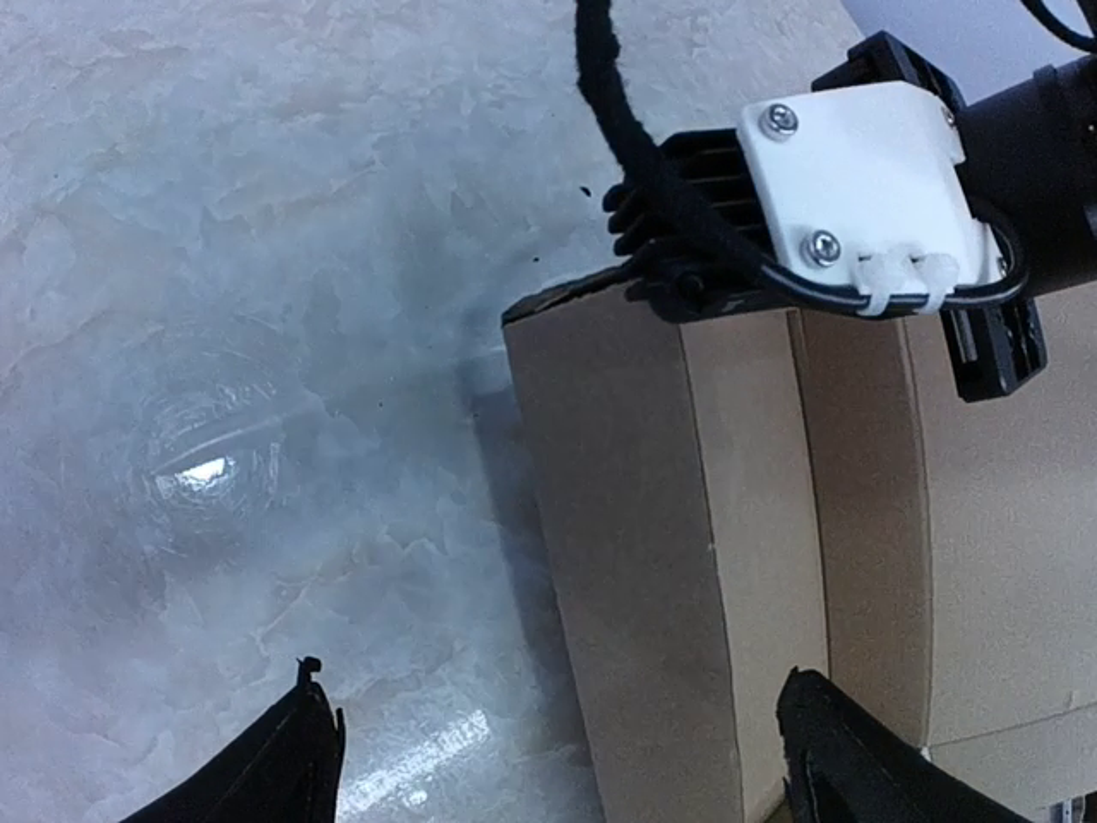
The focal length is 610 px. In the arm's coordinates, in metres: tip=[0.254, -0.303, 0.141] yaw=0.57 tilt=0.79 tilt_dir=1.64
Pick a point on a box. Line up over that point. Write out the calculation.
Box: at (664, 429)
Spot straight below the gripper: (398, 620)
Offset right in the picture ≈ 0.050 m
Offset up in the picture ≈ 0.058 m
Picture right, in the arm's axes = (cos(yaw), sin(yaw)) = (cos(0.57), sin(0.57)) = (0.842, 0.540)
Picture up, in the arm's axes = (-sin(yaw), cos(yaw)) = (-0.540, 0.842)
Move = offset right × picture right + offset up × picture up = 0.050 × (0.842, 0.540) + 0.058 × (-0.540, 0.842) = (0.011, 0.076) m
Goal = tip + move = (0.254, -0.303) + (0.011, 0.076) = (0.265, -0.227) m
Length of the move = √(0.011² + 0.076²) = 0.077 m
Lined up already (within 0.02 m)? 0.077 ≥ 0.02, so no
